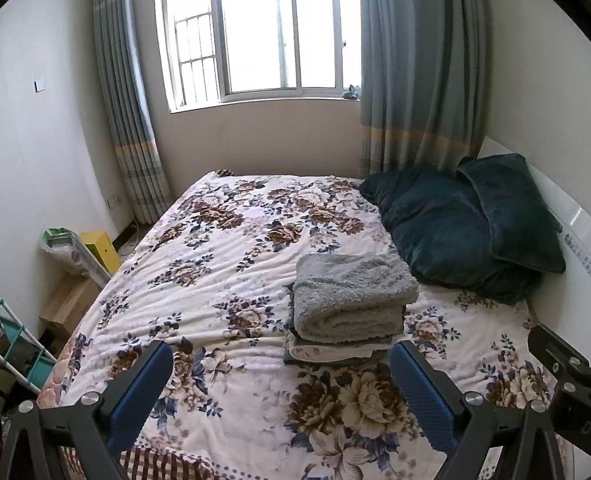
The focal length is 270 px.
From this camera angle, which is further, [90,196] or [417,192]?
[90,196]

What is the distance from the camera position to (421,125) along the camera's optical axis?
1.447 meters

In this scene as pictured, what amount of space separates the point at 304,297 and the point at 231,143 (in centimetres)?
156.3

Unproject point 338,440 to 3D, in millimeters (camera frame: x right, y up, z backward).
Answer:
(108, -464, -476)

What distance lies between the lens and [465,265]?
78.5 centimetres

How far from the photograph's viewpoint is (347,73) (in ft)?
4.985

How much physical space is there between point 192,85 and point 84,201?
4.094ft

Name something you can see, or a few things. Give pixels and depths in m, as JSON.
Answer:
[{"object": "floral bedspread", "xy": [209, 273], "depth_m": 0.939}, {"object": "folded pants", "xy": [350, 301], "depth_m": 0.516}]

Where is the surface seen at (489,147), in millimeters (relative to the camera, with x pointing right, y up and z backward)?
(1214, 604, -1237)

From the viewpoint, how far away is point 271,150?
5.830ft

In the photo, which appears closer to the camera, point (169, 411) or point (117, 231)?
point (169, 411)

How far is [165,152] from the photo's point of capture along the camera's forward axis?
1879 mm

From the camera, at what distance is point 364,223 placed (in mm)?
1196

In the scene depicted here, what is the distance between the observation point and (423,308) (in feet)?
2.624

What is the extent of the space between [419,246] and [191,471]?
100.0 centimetres

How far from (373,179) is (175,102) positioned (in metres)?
1.609

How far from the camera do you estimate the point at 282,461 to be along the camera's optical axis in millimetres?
431

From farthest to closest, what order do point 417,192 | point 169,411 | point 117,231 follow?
1. point 117,231
2. point 417,192
3. point 169,411
